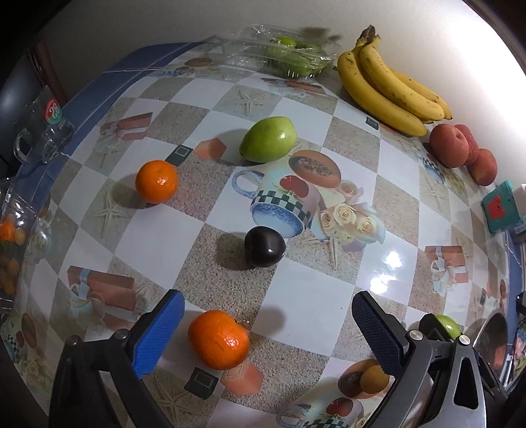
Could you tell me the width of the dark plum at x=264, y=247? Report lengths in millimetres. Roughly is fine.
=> about 30 mm
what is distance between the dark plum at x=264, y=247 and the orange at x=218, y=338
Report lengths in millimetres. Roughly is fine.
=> about 66 mm
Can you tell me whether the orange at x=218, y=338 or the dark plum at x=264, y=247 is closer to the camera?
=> the orange
